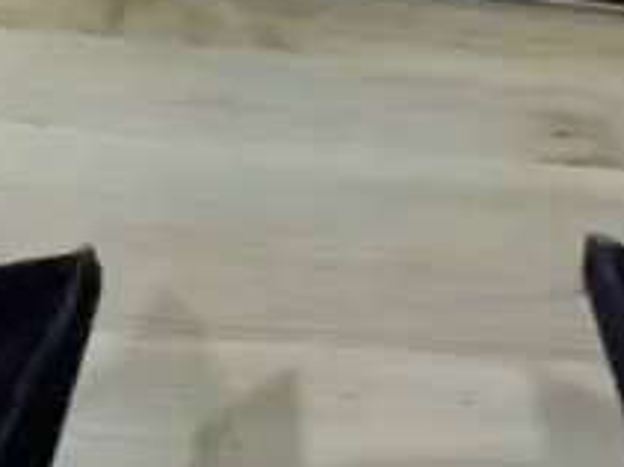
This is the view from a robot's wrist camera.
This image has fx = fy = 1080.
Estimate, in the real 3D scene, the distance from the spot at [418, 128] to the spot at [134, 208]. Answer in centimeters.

13.6 cm.

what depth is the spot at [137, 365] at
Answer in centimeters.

47.0 cm.

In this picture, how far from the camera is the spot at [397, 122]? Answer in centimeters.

50.4 cm.

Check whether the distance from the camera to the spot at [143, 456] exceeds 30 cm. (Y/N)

Y.

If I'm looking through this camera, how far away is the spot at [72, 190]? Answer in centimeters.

48.6 cm.

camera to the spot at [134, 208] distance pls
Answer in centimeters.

48.6 cm.

